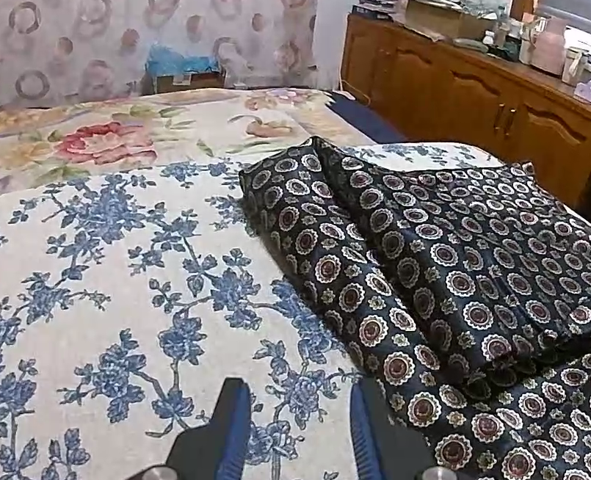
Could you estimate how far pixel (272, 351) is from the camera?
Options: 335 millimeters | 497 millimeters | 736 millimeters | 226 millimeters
226 millimeters
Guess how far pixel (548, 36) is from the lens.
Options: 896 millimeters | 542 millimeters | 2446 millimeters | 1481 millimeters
1481 millimeters
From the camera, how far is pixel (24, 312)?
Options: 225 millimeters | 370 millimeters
225 millimeters
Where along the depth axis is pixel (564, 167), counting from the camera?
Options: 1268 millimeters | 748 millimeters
1268 millimeters
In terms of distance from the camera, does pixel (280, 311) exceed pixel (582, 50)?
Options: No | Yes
No
